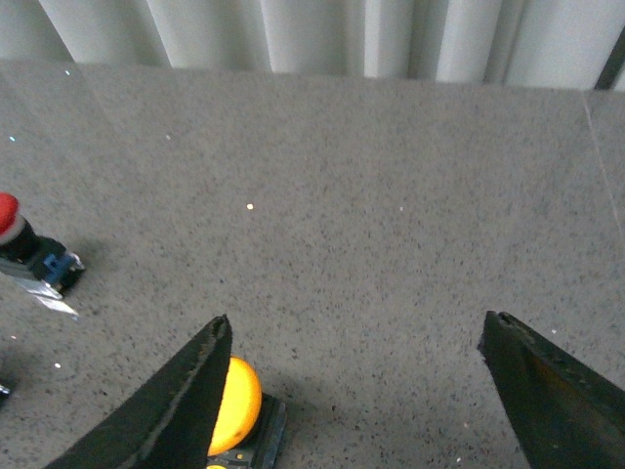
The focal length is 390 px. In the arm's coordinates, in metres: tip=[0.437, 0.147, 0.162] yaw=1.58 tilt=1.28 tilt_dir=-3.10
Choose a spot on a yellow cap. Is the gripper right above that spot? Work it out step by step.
Yellow cap: pixel (241, 400)
Where the gripper would land: (357, 464)
Offset right in the picture ~ -0.042 m
Offset up in the picture ~ 0.004 m
Picture right, in the arm's axes = (cos(yaw), sin(yaw)) = (cos(1.58), sin(1.58)) = (-0.009, 1.000)
Picture up, in the arm's axes = (-sin(yaw), cos(yaw)) = (-1.000, -0.009)
Move = offset right * picture right + offset up * picture up = -0.042 * (-0.009, 1.000) + 0.004 * (-1.000, -0.009) = (-0.004, -0.042) m
Target = tip + move = (0.437, 0.147) + (-0.004, -0.042) = (0.433, 0.105) m
Length of the move = sqrt((-0.004)**2 + (-0.042)**2) = 0.042 m
Lined up (within 0.02 m)? 0.042 >= 0.02, so no
